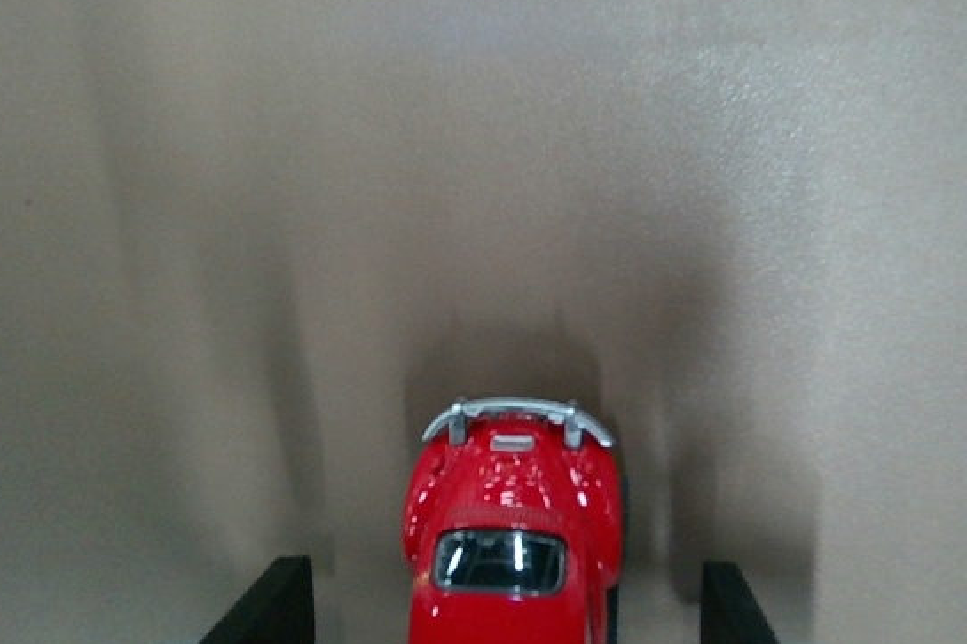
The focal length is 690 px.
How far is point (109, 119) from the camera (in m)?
0.14
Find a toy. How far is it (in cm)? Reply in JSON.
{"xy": [513, 501], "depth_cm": 12.2}
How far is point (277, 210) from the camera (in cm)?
14.5
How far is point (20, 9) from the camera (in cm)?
14.2
